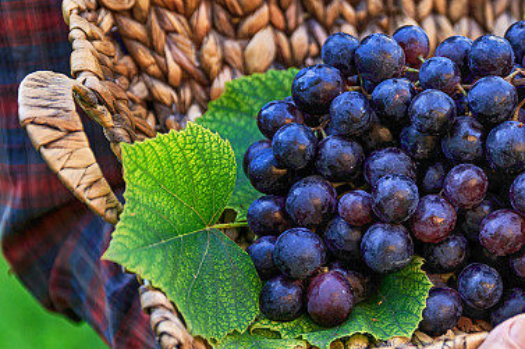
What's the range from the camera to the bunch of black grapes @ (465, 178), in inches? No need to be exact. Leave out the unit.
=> 24
